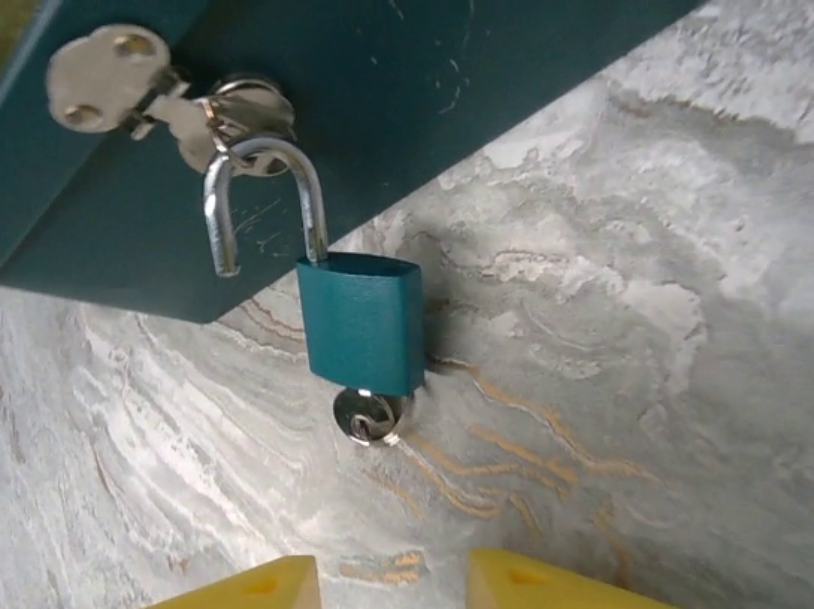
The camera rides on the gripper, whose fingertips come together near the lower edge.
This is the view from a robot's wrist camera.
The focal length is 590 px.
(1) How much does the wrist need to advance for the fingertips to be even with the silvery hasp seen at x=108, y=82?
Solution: 0.021 m.
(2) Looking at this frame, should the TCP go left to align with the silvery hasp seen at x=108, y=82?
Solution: Yes.
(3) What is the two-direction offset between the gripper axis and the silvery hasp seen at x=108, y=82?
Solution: 0.040 m left, then 0.072 m up.
